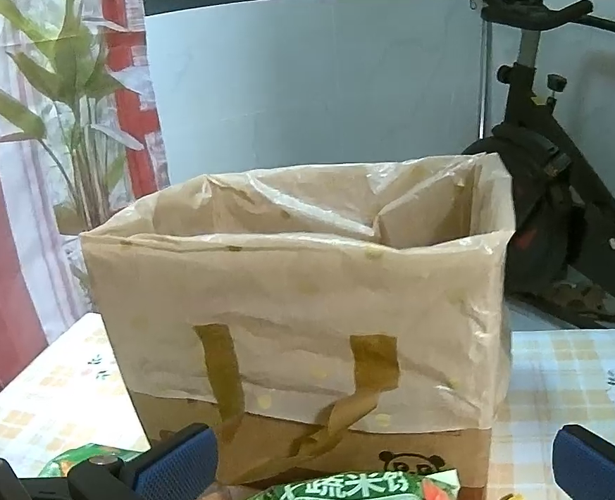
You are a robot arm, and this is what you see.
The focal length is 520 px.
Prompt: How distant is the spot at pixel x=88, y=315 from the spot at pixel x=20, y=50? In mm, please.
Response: 423 millimetres

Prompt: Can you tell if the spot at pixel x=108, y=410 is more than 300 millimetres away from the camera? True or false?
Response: true

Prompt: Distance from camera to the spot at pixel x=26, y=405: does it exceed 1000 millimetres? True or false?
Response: false

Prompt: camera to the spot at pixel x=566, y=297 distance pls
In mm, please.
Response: 1434 millimetres

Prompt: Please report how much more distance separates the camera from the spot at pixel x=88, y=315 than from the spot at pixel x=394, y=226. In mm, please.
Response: 320 millimetres

